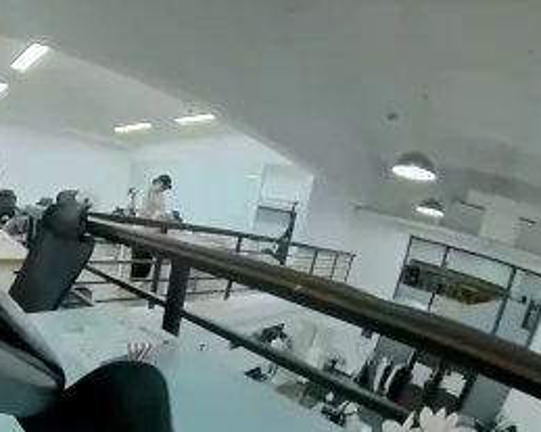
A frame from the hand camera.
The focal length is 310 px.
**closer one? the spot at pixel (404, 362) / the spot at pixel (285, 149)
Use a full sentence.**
From the camera's viewpoint, the closer of the spot at pixel (404, 362) and the spot at pixel (285, 149) is the spot at pixel (285, 149).

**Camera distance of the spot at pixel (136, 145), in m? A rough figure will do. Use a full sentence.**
The range from the camera to the spot at pixel (136, 145) is 6.6 m.

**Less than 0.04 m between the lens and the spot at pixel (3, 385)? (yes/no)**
no

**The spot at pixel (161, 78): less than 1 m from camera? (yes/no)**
no

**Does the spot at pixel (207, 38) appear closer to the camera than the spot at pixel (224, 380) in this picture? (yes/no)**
no

